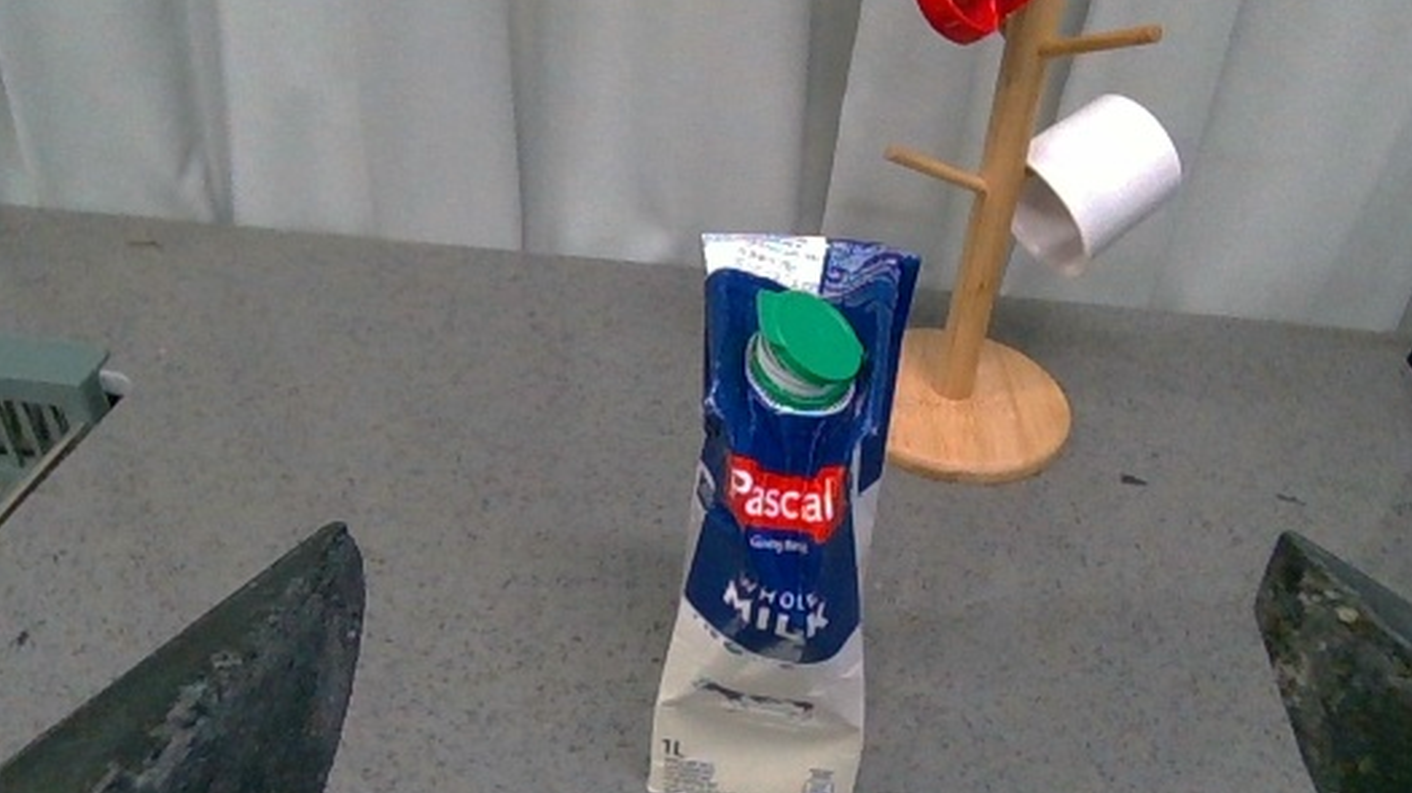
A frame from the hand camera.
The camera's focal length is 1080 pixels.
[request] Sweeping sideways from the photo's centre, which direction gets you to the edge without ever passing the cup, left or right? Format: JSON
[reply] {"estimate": "left"}
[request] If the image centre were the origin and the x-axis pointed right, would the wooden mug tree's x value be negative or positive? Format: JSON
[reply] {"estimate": "positive"}
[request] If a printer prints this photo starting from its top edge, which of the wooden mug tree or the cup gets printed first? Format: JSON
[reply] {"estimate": "the cup"}
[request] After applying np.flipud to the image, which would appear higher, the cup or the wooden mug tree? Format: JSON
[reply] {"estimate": "the wooden mug tree"}
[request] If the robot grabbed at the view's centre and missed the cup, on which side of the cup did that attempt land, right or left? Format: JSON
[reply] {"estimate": "left"}
